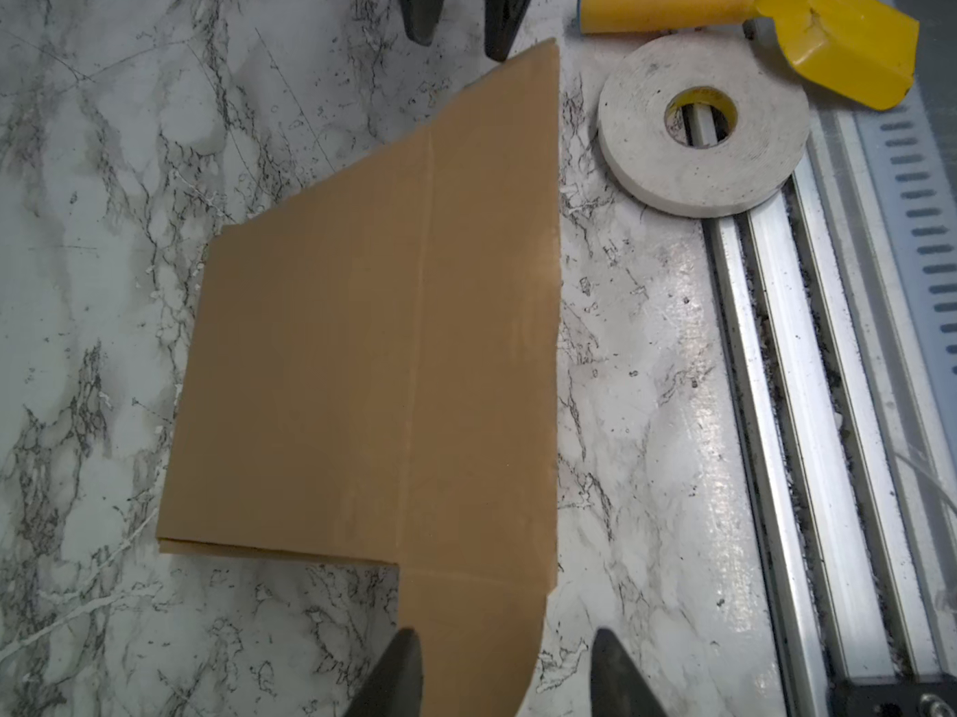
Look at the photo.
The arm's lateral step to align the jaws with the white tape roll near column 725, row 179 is 13.1 cm right.
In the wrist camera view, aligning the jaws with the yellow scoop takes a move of 20.0 cm right and 14.0 cm up.
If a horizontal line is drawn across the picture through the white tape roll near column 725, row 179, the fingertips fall below it.
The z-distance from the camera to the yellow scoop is 26.0 cm.
